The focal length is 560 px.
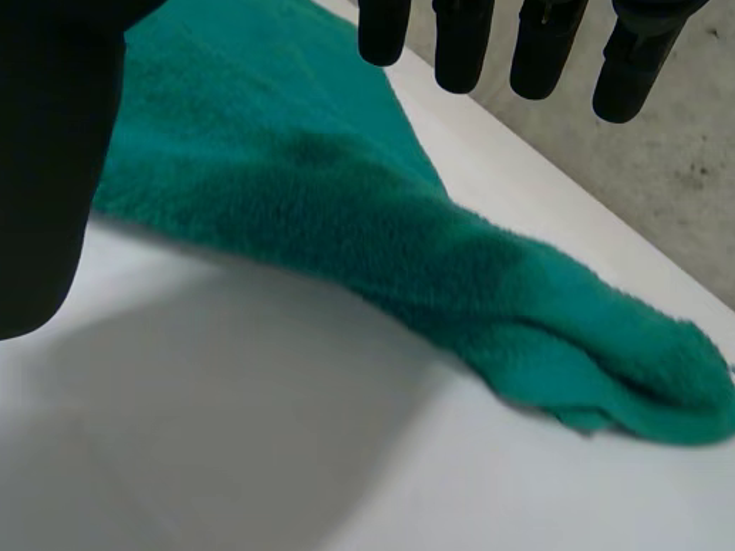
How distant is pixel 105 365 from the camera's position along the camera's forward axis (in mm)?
128

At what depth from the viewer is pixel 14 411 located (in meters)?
0.11

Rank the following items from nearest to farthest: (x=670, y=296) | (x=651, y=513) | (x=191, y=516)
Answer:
(x=191, y=516) < (x=651, y=513) < (x=670, y=296)

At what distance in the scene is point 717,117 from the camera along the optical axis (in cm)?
49.8

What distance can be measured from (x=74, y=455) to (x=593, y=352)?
0.19 m

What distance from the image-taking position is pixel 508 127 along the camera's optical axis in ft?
1.95

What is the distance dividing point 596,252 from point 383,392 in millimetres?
335

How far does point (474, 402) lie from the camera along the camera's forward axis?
192 millimetres

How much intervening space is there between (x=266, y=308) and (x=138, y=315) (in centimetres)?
3.9

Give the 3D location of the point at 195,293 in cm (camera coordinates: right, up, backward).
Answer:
(-4.9, -0.5, -15.8)

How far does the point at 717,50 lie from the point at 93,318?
1.800ft

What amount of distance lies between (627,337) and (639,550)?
82mm

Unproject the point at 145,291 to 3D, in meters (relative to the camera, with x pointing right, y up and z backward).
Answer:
(-0.060, -0.004, -0.150)

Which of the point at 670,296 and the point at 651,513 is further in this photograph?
the point at 670,296

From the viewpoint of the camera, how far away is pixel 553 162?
1.899 feet

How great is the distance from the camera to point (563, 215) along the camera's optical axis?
0.48 m

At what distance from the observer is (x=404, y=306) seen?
0.20m

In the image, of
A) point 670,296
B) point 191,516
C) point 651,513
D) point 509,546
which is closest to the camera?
point 191,516

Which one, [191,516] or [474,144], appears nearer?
[191,516]

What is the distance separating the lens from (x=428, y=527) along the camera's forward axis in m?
0.14

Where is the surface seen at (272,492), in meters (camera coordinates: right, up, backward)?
(-0.022, -0.050, -0.128)

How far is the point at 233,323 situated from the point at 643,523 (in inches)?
6.18

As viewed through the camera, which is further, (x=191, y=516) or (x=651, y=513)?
(x=651, y=513)
